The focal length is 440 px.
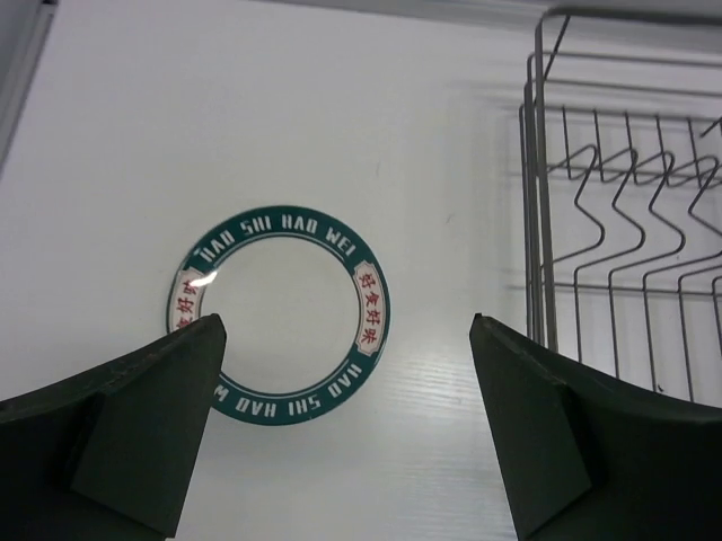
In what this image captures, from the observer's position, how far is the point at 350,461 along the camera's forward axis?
344 millimetres

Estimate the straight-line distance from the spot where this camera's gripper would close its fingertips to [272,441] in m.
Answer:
0.237

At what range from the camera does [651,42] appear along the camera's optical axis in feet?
1.521

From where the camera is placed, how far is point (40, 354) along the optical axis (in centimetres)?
35.5

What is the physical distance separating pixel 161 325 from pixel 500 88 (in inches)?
15.24

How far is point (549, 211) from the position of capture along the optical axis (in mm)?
393

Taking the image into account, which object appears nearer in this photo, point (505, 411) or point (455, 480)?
point (505, 411)

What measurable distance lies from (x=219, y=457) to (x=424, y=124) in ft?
1.126

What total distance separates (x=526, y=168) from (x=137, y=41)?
1.324ft

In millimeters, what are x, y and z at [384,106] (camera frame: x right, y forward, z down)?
(18, 428, -160)

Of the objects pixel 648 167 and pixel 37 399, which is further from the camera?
pixel 648 167

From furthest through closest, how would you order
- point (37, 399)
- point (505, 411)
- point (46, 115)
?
point (46, 115) > point (505, 411) > point (37, 399)

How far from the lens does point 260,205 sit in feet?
1.297

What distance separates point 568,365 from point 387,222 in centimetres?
30.8

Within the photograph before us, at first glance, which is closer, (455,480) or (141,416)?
(141,416)

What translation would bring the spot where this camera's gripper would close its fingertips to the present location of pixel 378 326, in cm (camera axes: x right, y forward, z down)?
(1.8, 21.6, 2.7)

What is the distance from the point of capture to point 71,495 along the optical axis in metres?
0.072

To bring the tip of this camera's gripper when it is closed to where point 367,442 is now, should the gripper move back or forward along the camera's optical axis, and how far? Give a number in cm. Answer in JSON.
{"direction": "forward", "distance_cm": 19.9}

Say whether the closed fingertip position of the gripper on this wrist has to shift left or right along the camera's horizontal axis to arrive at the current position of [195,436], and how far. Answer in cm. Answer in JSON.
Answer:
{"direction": "left", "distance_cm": 4.1}

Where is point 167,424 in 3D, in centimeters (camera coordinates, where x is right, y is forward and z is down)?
(-4.8, 10.6, 3.7)

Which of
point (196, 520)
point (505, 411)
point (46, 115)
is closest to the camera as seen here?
point (505, 411)

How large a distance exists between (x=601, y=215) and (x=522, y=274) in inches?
3.88

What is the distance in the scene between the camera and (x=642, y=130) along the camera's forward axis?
0.434m

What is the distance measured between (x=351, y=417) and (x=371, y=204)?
185 millimetres

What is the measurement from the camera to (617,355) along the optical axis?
1.227 feet

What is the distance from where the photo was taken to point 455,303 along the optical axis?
38.1cm

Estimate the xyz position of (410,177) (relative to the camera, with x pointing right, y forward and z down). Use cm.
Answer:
(4.2, 41.0, -8.7)
